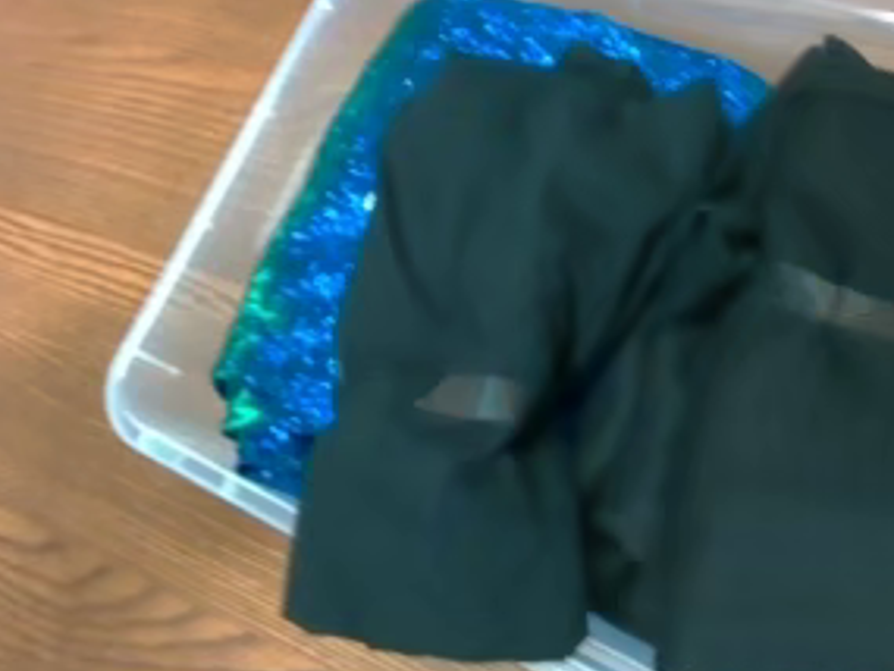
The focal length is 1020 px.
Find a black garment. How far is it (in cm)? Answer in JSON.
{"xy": [531, 249], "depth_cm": 30.5}
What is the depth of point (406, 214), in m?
0.343
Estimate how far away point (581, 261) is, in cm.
30.6
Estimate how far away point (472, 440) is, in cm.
30.3
